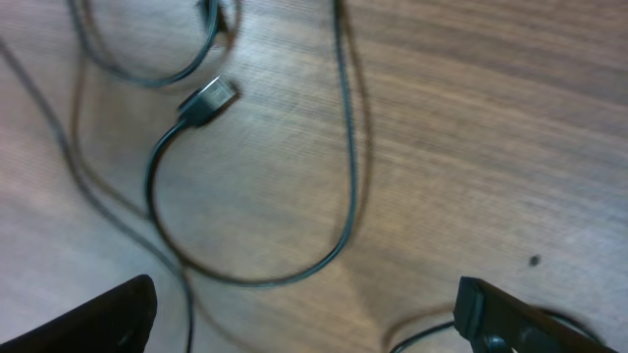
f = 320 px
The side-to-side move that centers the gripper on the plug at pixel (208, 100) is 5 centimetres to the left.
Projected onto the approach axis, the distance from the fingertips to the plug at pixel (208, 100) comes to 10 centimetres.
